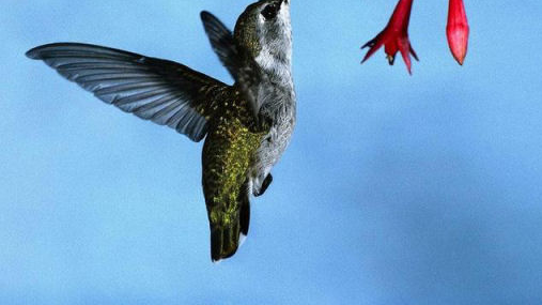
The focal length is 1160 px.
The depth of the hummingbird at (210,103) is 40.0 cm.
